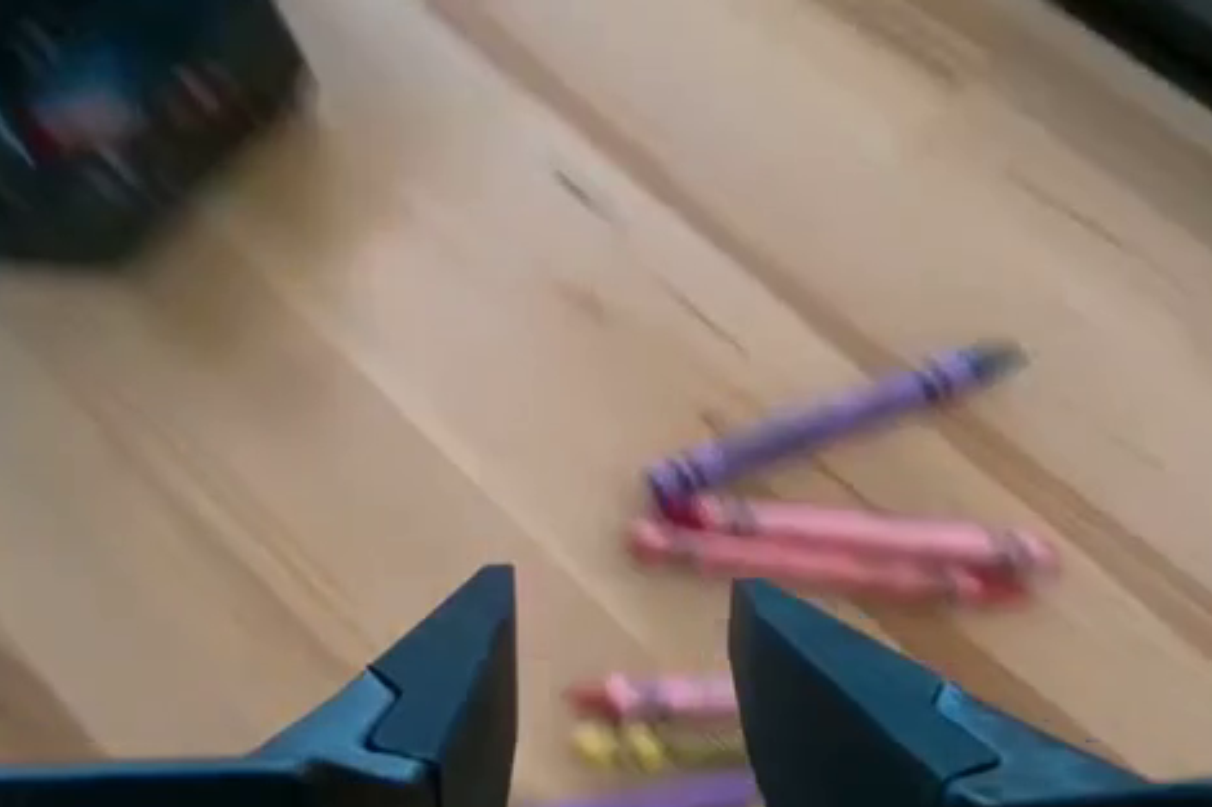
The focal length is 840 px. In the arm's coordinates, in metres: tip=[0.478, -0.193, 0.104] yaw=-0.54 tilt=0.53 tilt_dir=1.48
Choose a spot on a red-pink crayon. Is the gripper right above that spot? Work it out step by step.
Red-pink crayon: pixel (878, 537)
Spot straight below the gripper: (709, 585)
Error right in the image: about 0.040 m
Error up in the image: about 0.011 m
Image right, in the arm's axes = (cos(yaw), sin(yaw)) = (cos(-0.54), sin(-0.54)) = (0.858, -0.514)
Image up, in the arm's axes = (-sin(yaw), cos(yaw)) = (0.514, 0.858)
Move = error right * image right + error up * image up = 0.040 * (0.858, -0.514) + 0.011 * (0.514, 0.858) = (0.040, -0.011) m
New position = tip + move = (0.478, -0.193) + (0.040, -0.011) = (0.518, -0.204) m
Distance to move = sqrt(0.040^2 + (-0.011)^2) = 0.041 m
Lined up (within 0.02 m)? 0.041 >= 0.02, so no
